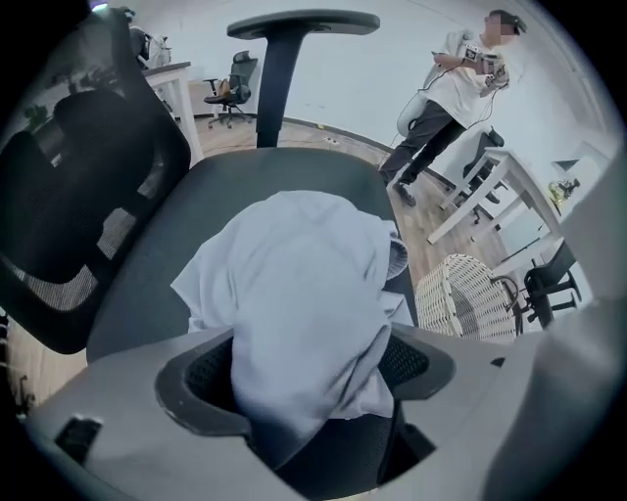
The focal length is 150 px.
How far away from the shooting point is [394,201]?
1.111 meters

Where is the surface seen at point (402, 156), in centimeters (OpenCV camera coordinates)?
(59.4, -67.5, 81.8)

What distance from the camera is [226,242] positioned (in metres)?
0.120

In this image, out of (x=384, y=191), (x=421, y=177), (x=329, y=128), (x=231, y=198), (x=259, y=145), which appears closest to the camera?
(x=231, y=198)

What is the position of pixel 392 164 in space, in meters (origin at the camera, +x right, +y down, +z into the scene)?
(0.544, -0.635, 0.883)

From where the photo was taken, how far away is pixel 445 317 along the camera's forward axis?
0.756 ft

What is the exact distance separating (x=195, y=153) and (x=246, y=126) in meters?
1.605

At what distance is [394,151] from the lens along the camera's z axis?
849 millimetres

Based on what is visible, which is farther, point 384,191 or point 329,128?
point 329,128

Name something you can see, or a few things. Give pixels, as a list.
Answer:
- garment [293,285]
- basket [465,298]

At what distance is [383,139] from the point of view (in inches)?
69.90

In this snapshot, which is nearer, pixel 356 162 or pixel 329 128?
pixel 356 162

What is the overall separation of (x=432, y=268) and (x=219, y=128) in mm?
2974

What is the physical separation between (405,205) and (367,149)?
4.035ft

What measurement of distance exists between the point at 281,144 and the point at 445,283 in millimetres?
1814

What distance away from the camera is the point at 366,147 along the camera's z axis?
5.881 feet

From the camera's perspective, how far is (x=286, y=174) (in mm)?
241

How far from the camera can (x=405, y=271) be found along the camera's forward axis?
0.570 ft
